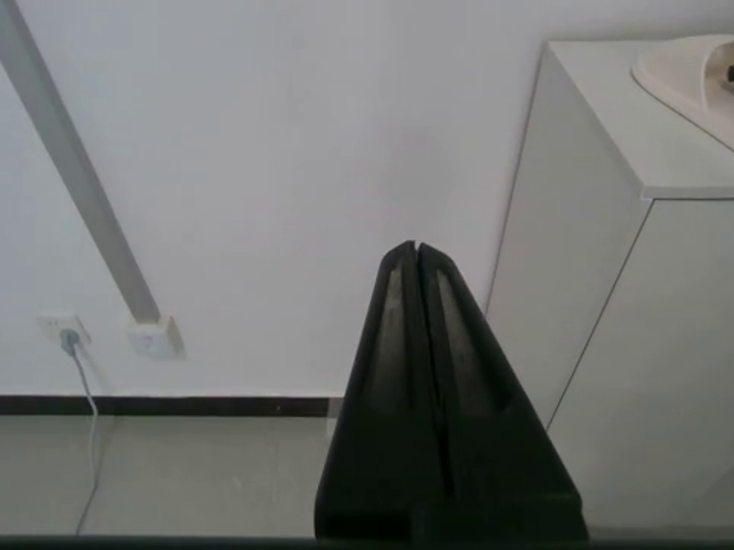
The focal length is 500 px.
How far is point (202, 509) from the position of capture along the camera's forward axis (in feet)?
3.063

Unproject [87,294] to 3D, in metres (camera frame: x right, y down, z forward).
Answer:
(-0.462, 0.032, 0.824)

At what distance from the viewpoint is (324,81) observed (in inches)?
23.34

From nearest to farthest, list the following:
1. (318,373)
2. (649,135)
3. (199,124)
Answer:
1. (649,135)
2. (199,124)
3. (318,373)

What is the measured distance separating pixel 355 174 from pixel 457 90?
0.170 meters

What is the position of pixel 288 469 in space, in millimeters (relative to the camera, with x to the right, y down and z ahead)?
(-158, 389, 986)

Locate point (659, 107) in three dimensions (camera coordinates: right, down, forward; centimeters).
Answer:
(24.8, -14.2, 41.8)

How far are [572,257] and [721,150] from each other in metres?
0.149

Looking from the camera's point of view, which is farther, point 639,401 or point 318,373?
point 318,373

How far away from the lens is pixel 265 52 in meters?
0.572

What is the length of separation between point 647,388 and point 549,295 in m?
0.136

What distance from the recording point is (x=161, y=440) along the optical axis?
102.3 cm

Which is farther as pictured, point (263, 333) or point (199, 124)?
point (263, 333)

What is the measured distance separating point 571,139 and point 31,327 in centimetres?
91.5

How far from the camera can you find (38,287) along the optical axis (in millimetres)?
818

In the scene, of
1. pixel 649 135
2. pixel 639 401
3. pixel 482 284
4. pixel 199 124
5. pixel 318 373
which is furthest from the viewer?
pixel 318 373

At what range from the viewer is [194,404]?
1.028 m

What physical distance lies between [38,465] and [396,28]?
104.6cm

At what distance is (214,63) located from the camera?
1.906 feet

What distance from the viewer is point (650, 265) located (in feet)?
1.260

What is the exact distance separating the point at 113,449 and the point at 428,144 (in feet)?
2.870

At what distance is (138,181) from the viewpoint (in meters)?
0.683

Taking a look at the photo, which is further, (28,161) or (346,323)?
(346,323)
